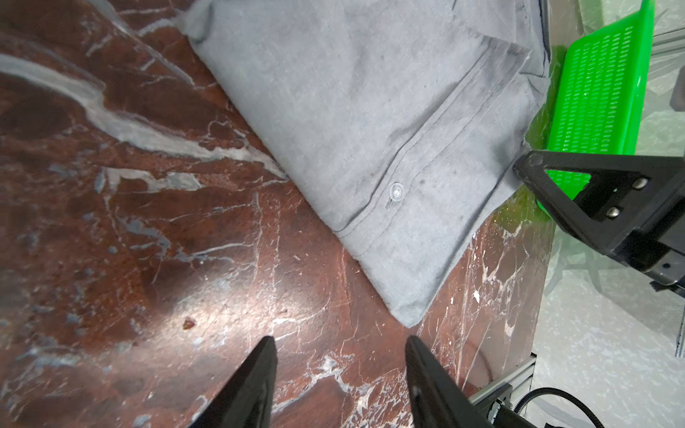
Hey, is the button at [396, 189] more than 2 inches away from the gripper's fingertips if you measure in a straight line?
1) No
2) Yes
2
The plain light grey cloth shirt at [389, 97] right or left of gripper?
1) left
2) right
2
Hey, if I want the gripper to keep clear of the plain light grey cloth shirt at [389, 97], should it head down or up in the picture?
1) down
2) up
1
